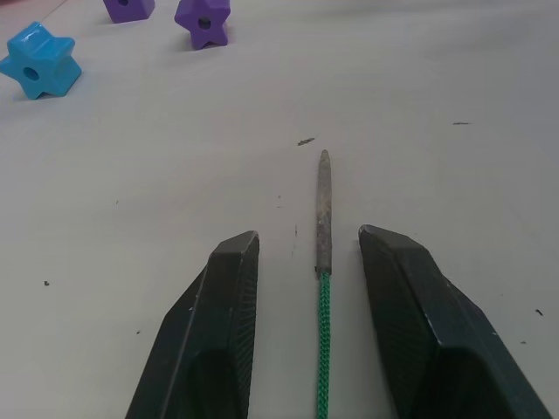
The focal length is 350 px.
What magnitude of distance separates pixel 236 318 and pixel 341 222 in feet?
0.194

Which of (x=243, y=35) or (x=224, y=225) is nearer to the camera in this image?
(x=224, y=225)

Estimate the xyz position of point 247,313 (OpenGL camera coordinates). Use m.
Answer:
(-0.007, -0.023, -0.075)

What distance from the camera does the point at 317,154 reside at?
5.41 inches

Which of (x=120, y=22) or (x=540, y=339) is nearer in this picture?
(x=540, y=339)

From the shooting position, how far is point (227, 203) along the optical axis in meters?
0.125

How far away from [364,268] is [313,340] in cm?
2.5

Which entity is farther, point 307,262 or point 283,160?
point 283,160

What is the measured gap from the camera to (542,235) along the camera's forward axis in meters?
0.102

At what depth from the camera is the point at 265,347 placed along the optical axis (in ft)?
0.291

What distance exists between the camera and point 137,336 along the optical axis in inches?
3.76

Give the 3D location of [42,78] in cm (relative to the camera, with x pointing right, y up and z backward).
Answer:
(-13.2, 7.2, -19.0)

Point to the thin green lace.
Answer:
(323, 350)

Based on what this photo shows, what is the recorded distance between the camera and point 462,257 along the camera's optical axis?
0.100 metres

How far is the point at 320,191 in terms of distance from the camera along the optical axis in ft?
0.405

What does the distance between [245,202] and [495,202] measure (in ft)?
0.276

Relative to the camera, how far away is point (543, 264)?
96mm
